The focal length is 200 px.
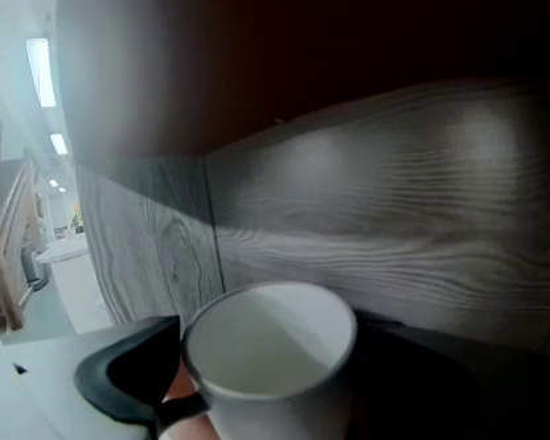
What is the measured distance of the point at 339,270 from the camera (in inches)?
5.47

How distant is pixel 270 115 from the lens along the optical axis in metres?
0.13

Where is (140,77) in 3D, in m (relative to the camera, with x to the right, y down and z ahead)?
(-0.065, -0.071, 0.074)

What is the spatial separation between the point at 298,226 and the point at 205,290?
0.483 ft

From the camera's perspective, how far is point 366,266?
12.5 centimetres

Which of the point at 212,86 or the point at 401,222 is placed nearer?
the point at 212,86

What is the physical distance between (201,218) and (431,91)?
230 mm

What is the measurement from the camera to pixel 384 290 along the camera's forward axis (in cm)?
11.9

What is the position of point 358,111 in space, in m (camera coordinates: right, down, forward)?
(0.051, -0.065, 0.107)

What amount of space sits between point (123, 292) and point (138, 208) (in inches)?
3.31

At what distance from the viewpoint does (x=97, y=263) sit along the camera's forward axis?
0.14 meters

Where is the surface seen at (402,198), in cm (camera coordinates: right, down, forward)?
(7.3, -1.2, 10.3)

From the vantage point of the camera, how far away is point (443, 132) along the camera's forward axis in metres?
0.08

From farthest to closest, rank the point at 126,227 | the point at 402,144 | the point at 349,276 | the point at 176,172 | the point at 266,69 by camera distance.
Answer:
the point at 176,172
the point at 126,227
the point at 349,276
the point at 402,144
the point at 266,69

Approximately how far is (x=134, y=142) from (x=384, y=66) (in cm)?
16.6

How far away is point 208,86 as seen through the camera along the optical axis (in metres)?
0.08

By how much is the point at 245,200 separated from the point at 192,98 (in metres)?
0.11

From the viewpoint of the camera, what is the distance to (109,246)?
14.8 centimetres

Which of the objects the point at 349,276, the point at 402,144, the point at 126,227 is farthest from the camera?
the point at 126,227

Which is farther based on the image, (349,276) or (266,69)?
(349,276)

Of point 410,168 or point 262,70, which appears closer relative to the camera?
point 262,70

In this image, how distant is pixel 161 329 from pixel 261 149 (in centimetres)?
14.5

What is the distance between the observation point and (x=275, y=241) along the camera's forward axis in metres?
0.17
